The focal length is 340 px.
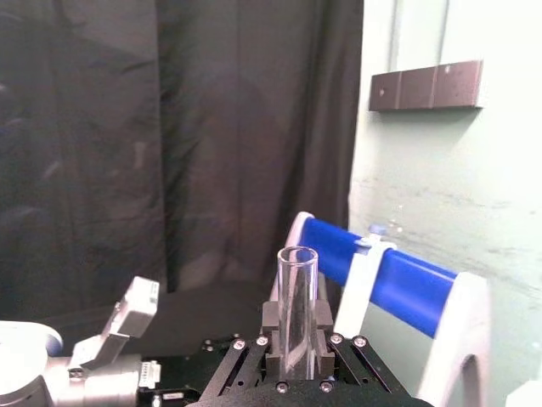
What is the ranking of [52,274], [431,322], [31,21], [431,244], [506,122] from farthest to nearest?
[431,244], [52,274], [506,122], [31,21], [431,322]

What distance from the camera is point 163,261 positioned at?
778mm

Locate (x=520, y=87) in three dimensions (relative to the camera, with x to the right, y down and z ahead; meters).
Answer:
(0.443, -0.206, 0.591)

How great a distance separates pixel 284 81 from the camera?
2.643 feet

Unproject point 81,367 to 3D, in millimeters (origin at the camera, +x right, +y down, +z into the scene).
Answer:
(-189, 164, 330)

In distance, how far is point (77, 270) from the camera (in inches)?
27.34

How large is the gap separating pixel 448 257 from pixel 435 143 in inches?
9.99

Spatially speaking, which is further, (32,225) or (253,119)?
(253,119)

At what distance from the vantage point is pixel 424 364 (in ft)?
2.64

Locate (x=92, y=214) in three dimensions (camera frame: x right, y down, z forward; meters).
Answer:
(-0.364, 0.022, 0.677)

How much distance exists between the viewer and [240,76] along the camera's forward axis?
75.8 cm

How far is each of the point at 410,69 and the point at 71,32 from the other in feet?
2.26

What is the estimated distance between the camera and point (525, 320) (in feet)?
2.04

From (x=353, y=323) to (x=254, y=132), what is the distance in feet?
1.77

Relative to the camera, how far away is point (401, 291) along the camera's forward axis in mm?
371

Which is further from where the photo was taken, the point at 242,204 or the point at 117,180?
the point at 242,204

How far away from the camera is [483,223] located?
2.174 ft

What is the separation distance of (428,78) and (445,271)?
1.647 ft

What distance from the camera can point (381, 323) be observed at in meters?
0.90

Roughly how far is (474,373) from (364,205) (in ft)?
1.93

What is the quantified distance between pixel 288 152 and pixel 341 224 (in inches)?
9.83

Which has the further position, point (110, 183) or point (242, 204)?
point (242, 204)

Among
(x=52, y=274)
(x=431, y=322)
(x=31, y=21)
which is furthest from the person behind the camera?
(x=52, y=274)
